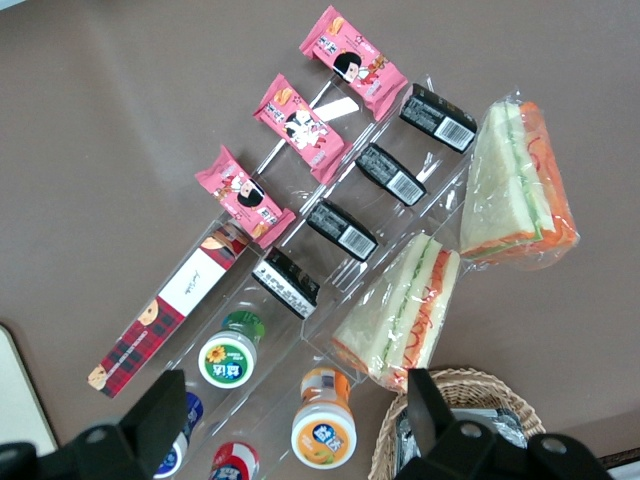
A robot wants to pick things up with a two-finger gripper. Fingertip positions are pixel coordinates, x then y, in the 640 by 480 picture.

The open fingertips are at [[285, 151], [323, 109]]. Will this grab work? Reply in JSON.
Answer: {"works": true}

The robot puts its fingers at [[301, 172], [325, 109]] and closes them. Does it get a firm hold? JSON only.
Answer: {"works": true}

